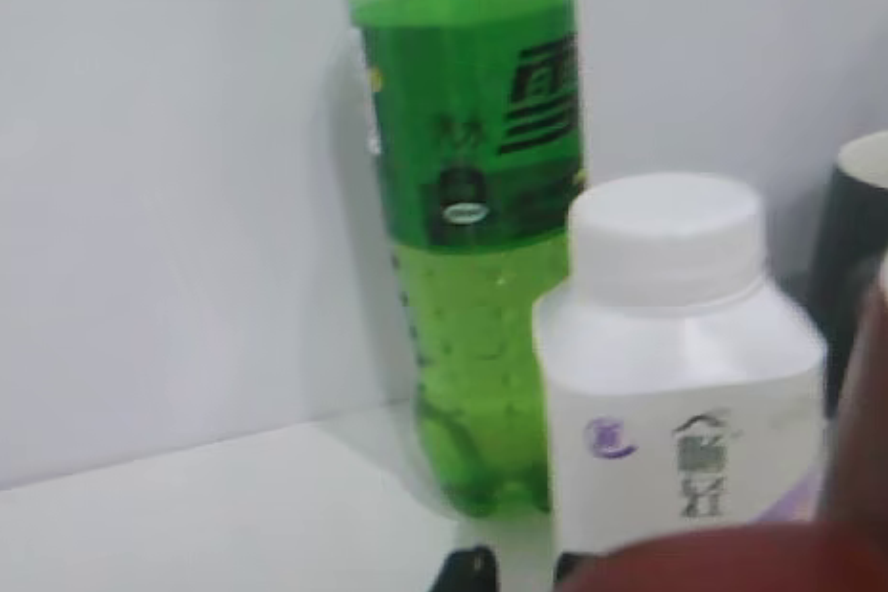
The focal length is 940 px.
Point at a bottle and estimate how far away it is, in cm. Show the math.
Location: (682, 364)
Edge pixels: (543, 372), (823, 343)
Size in pixels = sqrt((823 - 543)**2 + (372 - 343)**2) = 281 px
Real size ~ 6.0 cm
Distance from the camera = focal length * real size / size in pixels = 940 * 6.0 / 281 = 20.1 cm
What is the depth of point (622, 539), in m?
0.207
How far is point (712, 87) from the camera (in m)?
0.367
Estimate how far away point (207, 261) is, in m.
0.327
